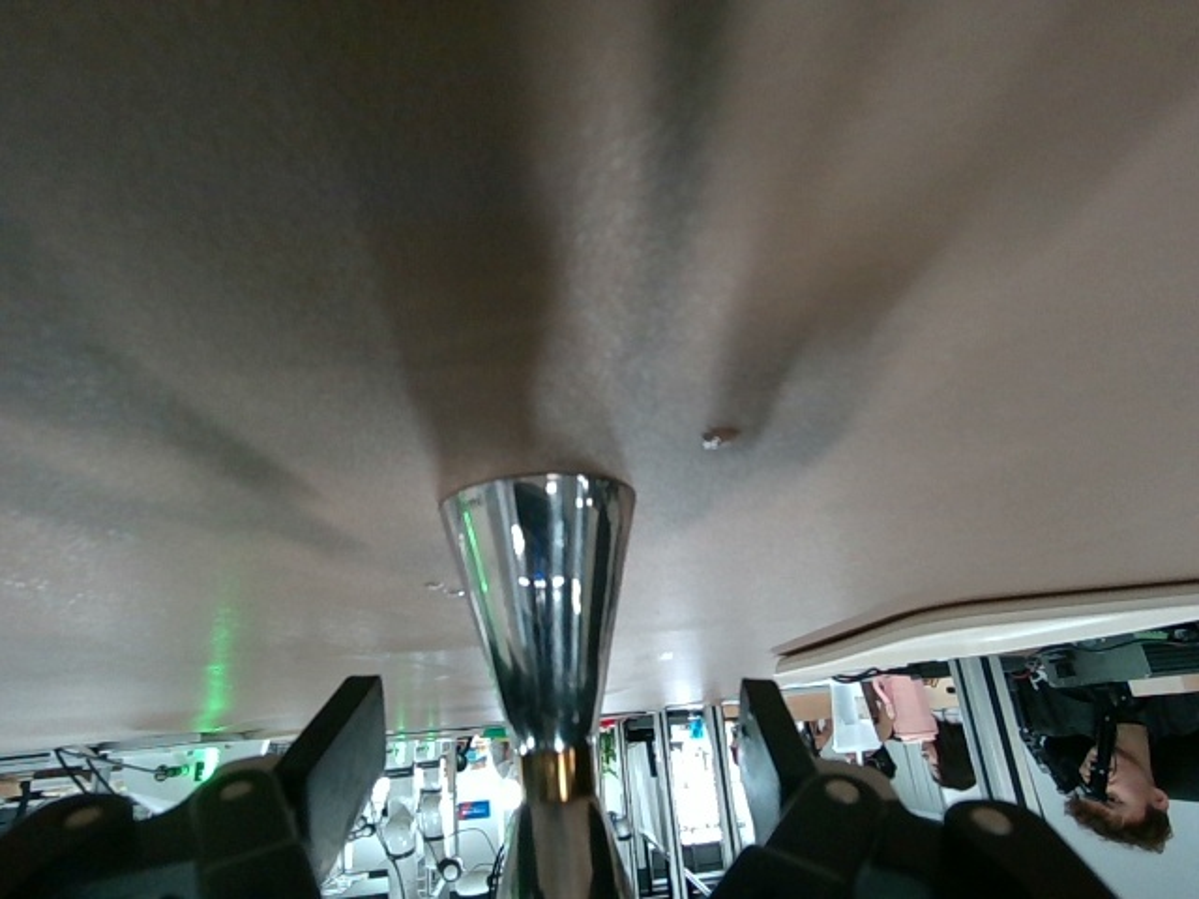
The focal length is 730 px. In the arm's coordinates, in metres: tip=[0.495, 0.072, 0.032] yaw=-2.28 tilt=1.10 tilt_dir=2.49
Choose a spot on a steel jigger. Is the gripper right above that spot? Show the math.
Steel jigger: pixel (538, 607)
Spot straight below the gripper: (543, 542)
Gap right in the picture ≈ 0.000 m
Gap up in the picture ≈ 0.037 m (measured in the arm's xy plane; from this camera angle, the point appears below the landing spot)
Picture right, in the arm's axes = (cos(yaw), sin(yaw)) = (cos(-2.28), sin(-2.28)) = (-0.651, -0.759)
Picture up, in the arm's axes = (-sin(yaw), cos(yaw)) = (0.759, -0.651)
Move = gap right × picture right + gap up × picture up = 0.000 × (-0.651, -0.759) + 0.037 × (0.759, -0.651) = (0.028, -0.024) m
Target = tip + move = (0.495, 0.072) + (0.028, -0.024) = (0.523, 0.048) m
Length of the move = √(0.028² + (-0.024)²) = 0.037 m
Lined up (within 0.02 m)? 0.037 ≥ 0.02, so no
